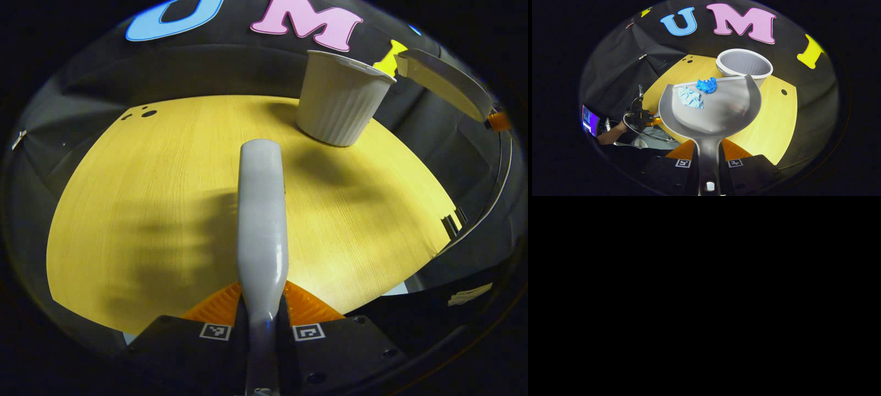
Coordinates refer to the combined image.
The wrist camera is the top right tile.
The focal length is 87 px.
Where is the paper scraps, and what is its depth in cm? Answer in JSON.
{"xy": [706, 84], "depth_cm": 19.0}
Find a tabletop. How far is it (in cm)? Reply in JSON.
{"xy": [777, 114], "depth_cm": 33.8}
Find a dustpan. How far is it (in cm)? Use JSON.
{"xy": [711, 114], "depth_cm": 17.4}
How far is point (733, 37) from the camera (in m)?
0.274
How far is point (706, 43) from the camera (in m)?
0.382
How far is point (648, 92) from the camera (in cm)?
49.8
